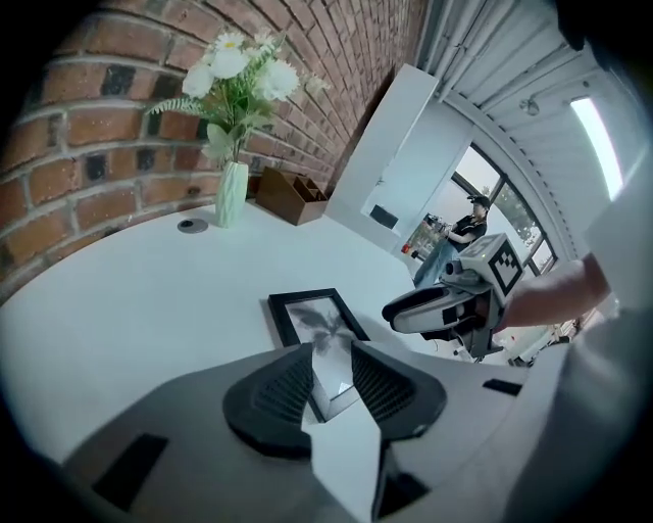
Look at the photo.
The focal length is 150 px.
### Is the camera more than 2 inches away from the point at (367, 362)?
yes

### please estimate depth for the point at (197, 270)
Answer in inches. Round it. Don't use digits.
seven inches

### I want to know how far the vase located at (231, 194) is from the camera. Answer in inches. Round it. Don't use digits.
nine inches

